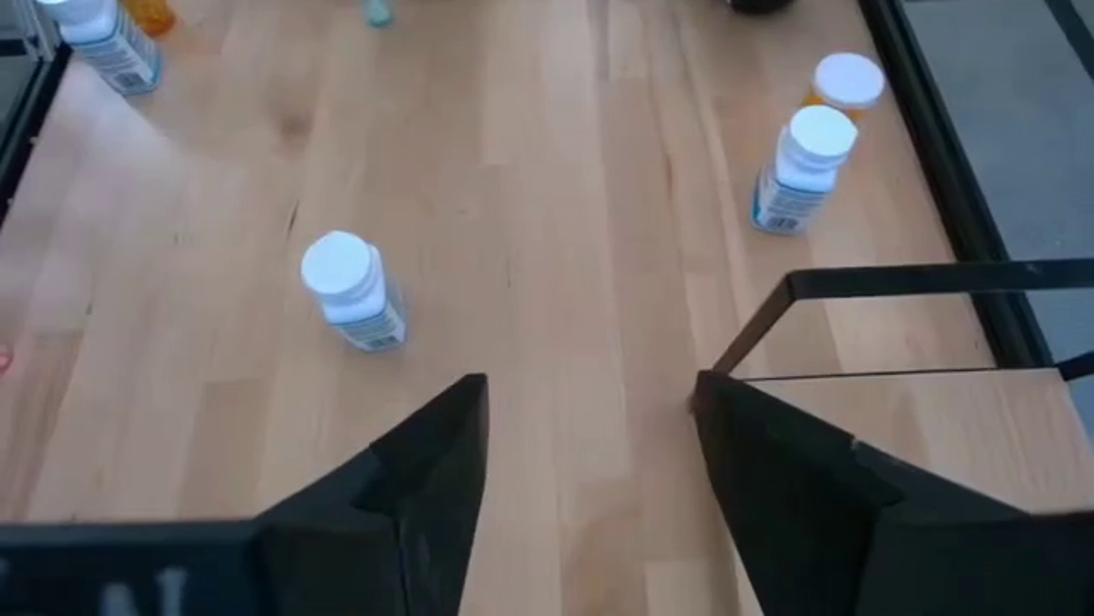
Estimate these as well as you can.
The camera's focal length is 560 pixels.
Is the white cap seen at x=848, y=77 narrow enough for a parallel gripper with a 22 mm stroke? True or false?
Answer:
False
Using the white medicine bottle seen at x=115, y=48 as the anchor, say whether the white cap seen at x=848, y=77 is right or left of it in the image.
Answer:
Right
